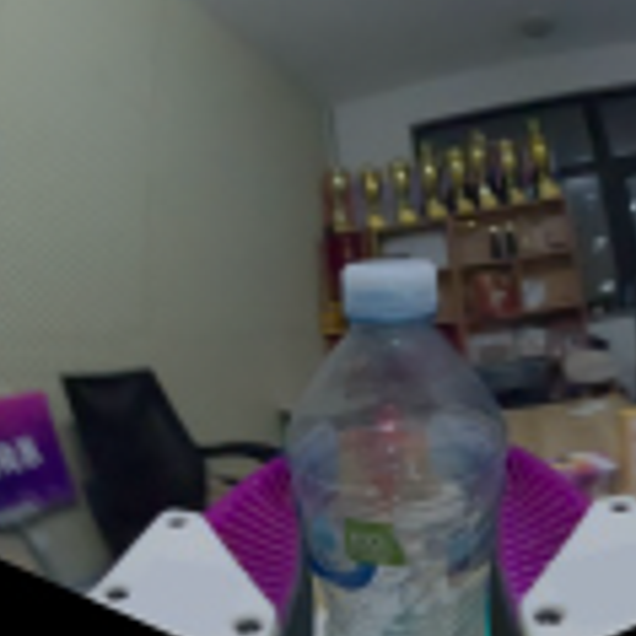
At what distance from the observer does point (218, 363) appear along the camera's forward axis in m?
2.451

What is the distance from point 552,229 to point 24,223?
3100 mm

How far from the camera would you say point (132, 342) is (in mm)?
1963

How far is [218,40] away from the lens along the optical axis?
2.519m

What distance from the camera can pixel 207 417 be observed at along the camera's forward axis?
7.649 feet

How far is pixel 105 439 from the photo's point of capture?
4.720ft

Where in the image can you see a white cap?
[390,293]

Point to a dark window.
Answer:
(627, 180)

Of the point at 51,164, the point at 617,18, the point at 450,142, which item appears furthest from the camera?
the point at 450,142

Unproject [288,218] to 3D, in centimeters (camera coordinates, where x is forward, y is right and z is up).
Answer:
(317.6, -21.3, 67.3)

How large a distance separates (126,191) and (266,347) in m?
1.273

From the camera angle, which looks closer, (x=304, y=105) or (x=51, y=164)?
(x=51, y=164)

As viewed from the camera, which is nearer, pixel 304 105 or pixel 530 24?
pixel 530 24

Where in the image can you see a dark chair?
[137,450]

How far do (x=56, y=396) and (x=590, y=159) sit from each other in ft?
11.764

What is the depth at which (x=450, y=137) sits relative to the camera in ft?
11.059

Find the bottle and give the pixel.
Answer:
[396,466]

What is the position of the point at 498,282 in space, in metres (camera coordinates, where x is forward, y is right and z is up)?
(3.014, 1.212, 0.222)

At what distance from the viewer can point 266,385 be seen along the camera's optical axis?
2800mm

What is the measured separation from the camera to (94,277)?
1.798m

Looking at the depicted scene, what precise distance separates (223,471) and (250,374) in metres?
0.589
